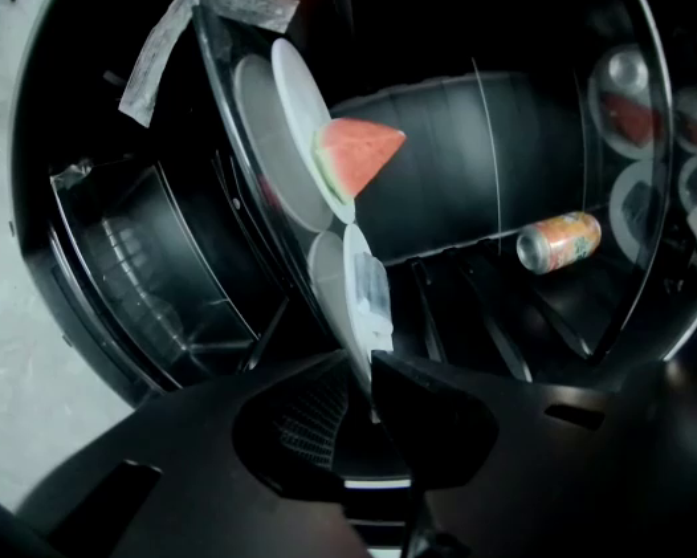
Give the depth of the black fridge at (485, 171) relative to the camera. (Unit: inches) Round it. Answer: Approximately 10 inches.
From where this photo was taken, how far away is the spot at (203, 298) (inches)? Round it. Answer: Approximately 11 inches.
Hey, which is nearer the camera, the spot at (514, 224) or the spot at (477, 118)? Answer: The spot at (477, 118).
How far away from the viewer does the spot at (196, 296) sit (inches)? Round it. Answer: Approximately 11 inches.
